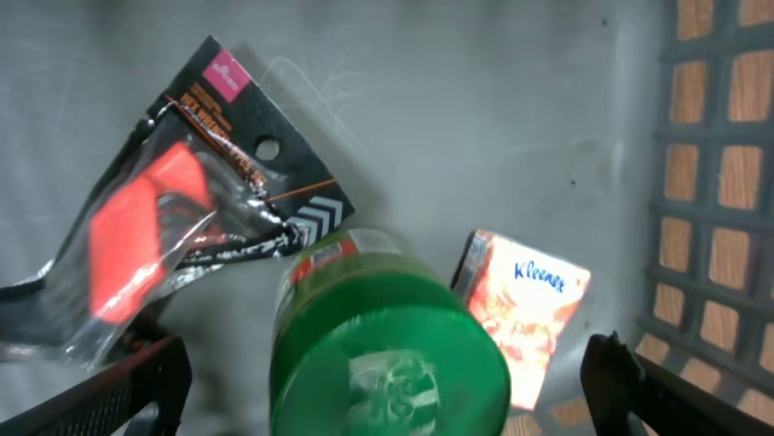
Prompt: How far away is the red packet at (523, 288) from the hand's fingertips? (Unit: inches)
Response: 3.7 inches

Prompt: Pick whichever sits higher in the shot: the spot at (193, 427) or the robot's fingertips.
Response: the robot's fingertips

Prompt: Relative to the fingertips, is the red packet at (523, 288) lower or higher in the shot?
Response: higher

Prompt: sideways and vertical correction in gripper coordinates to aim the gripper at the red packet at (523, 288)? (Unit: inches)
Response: right by 2.3 inches, then down by 1.1 inches

